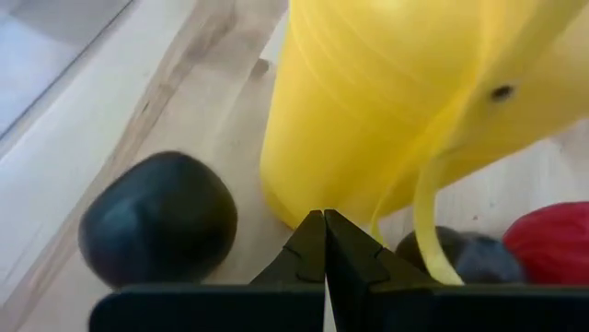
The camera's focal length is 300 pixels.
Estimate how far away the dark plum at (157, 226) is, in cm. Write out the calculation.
Real size ≈ 4.8 cm
Opposite edges: (113, 181), (206, 275)
Size in the image = √((206 - 113)² + (275 - 181)²) = 132 px
Depth = focal length · real size / size in the image = 300 · 4.8 / 132 = 10.9 cm
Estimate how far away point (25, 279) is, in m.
0.129
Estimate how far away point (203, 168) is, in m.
0.121
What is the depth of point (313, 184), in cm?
11.8
